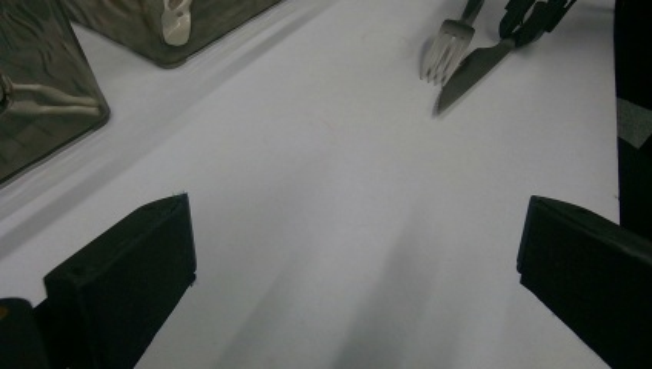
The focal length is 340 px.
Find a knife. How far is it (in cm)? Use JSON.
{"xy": [522, 31], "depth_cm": 26.9}
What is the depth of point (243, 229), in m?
0.148
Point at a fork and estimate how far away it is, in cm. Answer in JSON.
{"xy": [451, 42], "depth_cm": 23.1}
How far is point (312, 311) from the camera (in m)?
0.132
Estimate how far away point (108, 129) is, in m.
0.171
